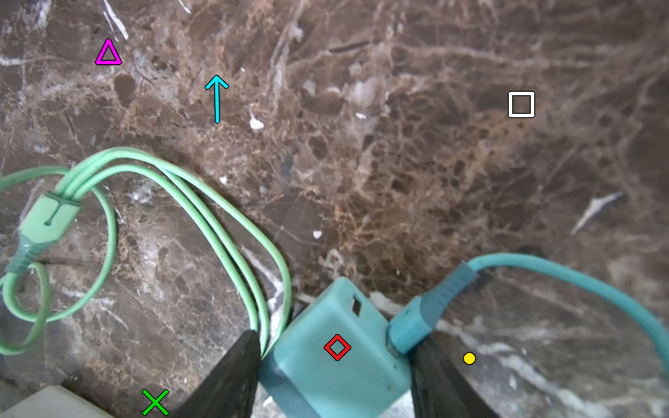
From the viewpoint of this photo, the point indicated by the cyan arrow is 115 mm away.
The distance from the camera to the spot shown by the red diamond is 75 mm.
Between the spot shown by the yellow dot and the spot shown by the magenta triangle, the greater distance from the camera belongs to the spot shown by the magenta triangle.
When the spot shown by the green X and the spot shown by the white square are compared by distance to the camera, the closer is the spot shown by the white square.
